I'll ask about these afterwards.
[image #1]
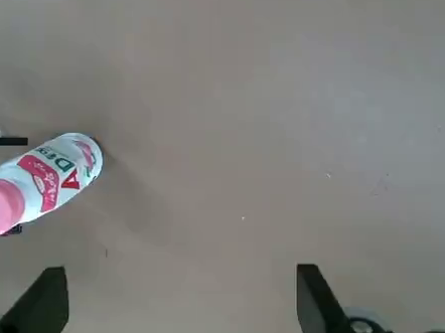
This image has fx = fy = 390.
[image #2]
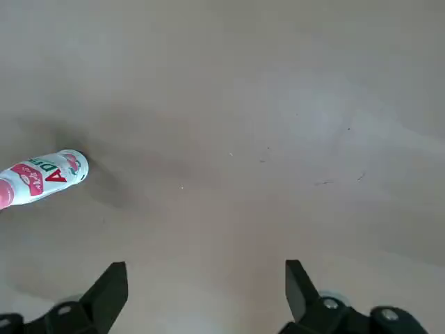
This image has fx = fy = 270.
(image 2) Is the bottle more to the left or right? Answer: left
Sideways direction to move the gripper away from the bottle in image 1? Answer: right
